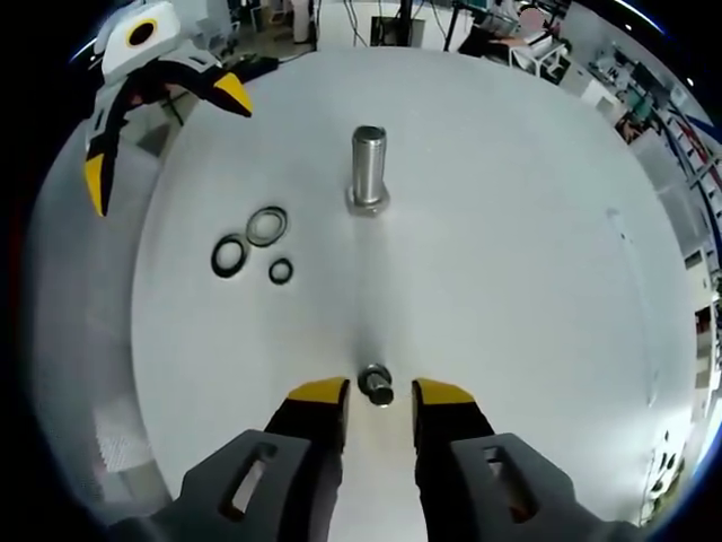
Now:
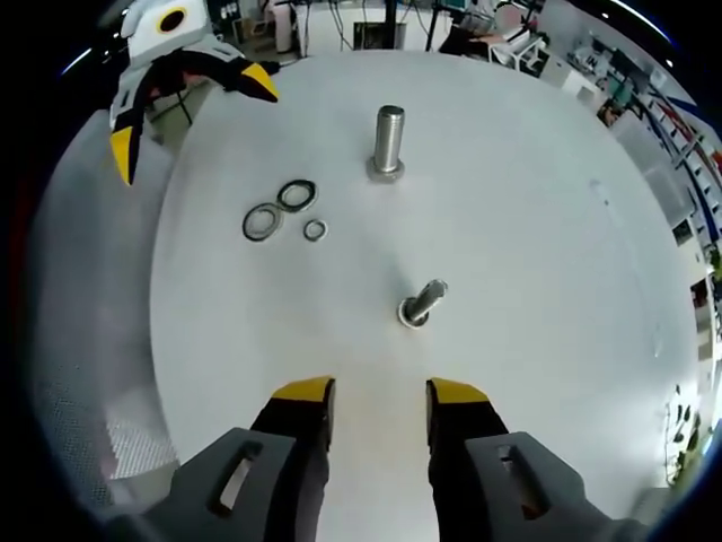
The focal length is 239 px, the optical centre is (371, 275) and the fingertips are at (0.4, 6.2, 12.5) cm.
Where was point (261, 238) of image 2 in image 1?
[228, 274]
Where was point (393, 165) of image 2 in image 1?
[374, 196]
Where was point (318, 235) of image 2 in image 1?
[284, 278]
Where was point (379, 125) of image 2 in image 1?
[355, 152]
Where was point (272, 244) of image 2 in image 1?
[238, 282]
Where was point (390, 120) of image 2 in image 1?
[368, 146]
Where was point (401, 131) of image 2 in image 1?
[383, 158]
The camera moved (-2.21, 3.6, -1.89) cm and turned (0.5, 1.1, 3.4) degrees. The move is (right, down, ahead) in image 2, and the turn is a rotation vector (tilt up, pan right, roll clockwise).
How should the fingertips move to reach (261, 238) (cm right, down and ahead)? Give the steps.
Same point in image 1: (228, 274)
Lens distortion: too large to triangulate
Depth by eye ≈ 17.0 cm
Right of the camera ≈ -8.5 cm
Down from the camera ≈ -2.9 cm
From the fingertips = (right, down, depth) − fingertips = (-8.5, -2.9, 17.0) − (0.4, 6.2, 12.5) = (-8.9, -9.1, 4.5) cm
Between the fingers? no
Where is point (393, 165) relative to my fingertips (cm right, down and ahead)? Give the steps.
Same point in image 1: (374, 196)
Lens distortion: too large to triangulate
Depth by eye ≈ 18.1 cm
Right of the camera ≈ 1.8 cm
Down from the camera ≈ -9.0 cm
From the fingertips = (right, down, depth) − fingertips = (1.8, -9.0, 18.1) − (0.4, 6.2, 12.5) = (1.4, -15.2, 5.6) cm
Between the fingers? no
